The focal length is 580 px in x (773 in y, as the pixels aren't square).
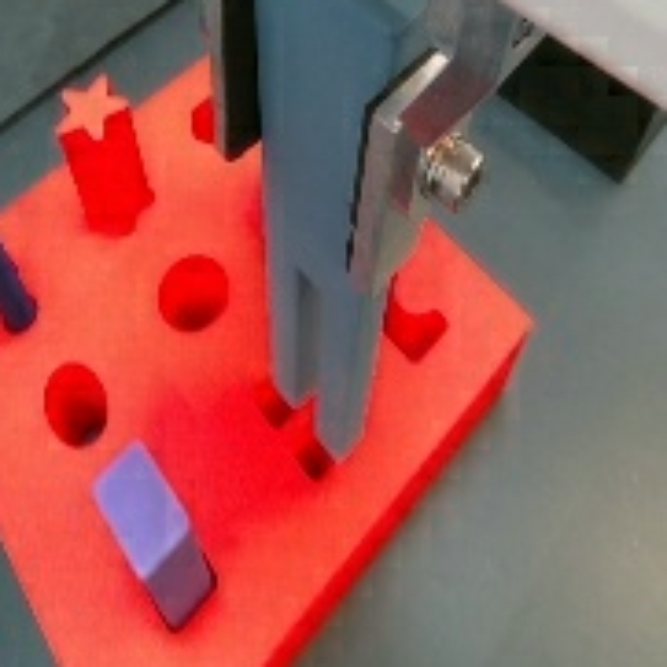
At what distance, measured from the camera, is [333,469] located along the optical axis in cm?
25.0

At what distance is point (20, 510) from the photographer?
0.235m

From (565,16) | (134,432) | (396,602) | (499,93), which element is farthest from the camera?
(499,93)

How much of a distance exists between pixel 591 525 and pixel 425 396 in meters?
0.103

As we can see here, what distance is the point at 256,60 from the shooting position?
0.143 metres

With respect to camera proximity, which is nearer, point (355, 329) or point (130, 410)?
point (355, 329)

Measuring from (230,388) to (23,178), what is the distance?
8.91 inches

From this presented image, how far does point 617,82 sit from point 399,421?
8.91 inches

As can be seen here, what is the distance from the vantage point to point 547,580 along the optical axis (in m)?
0.286

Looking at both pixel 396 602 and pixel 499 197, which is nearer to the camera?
pixel 396 602

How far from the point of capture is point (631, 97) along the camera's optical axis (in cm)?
36.0

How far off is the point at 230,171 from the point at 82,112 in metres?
0.084

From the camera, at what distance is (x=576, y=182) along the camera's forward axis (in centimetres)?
39.0

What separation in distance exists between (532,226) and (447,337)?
0.423 ft

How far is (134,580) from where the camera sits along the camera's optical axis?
0.742 feet

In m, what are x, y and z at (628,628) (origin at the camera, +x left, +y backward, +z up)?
(-0.133, -0.279, -0.100)

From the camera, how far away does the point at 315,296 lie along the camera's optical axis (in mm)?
199

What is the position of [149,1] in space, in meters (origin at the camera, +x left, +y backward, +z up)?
(0.148, -0.444, 0.201)

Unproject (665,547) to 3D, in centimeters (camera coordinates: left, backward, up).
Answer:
(-15.8, -29.5, -7.6)

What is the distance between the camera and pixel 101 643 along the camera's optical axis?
0.216 m

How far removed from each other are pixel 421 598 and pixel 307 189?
179 mm

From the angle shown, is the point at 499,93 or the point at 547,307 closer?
the point at 547,307

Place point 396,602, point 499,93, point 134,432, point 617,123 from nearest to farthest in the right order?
1. point 134,432
2. point 396,602
3. point 617,123
4. point 499,93
